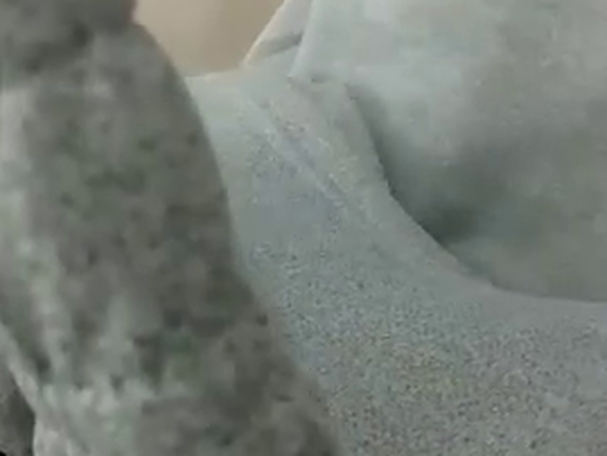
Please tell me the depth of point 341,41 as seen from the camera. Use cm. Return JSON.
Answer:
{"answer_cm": 33.4}
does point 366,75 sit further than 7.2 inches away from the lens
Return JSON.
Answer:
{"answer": true}
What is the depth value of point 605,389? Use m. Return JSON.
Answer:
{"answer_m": 0.108}
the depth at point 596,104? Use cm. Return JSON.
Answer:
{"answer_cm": 21.9}
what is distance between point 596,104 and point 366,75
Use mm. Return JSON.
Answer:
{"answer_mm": 115}
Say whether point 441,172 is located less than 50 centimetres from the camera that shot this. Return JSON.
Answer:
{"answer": true}
